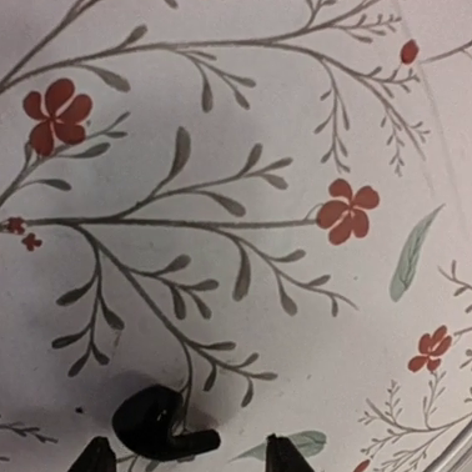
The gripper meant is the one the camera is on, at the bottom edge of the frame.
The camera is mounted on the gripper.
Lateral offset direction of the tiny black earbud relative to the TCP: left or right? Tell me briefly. From what I can see, left.
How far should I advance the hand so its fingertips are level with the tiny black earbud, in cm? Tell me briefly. Roughly 1.0 centimetres.
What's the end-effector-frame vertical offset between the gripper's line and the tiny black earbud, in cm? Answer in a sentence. I'd say 0.1 centimetres up.
